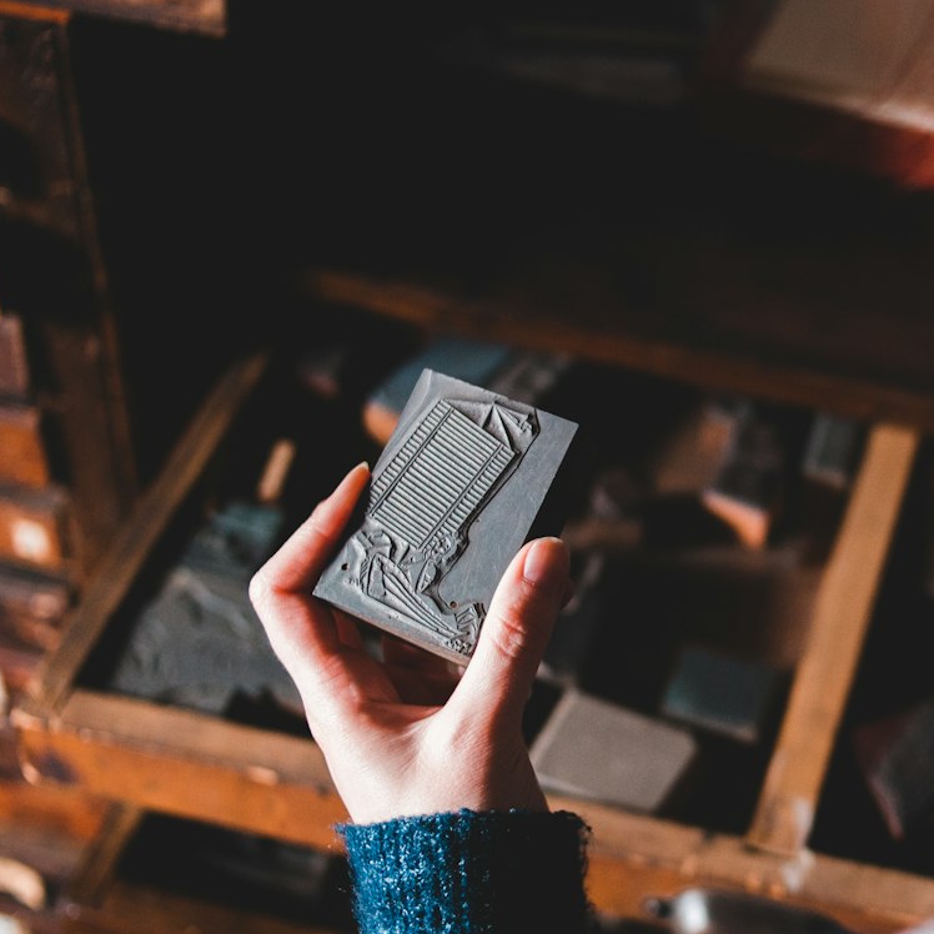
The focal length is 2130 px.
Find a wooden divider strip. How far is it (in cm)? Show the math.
Location: (832, 644)
Edge pixels: (772, 850), (897, 430)
Span in pixels = √((897 - 772)² + (850 - 430)²) = 438 px
Actual span ≈ 23.0 cm
Depth = focal length · actual span / span in pixels = 2130 · 23.0 / 438 = 111.8 cm
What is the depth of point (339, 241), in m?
1.288
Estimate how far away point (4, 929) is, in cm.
145.5
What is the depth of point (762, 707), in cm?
112.0
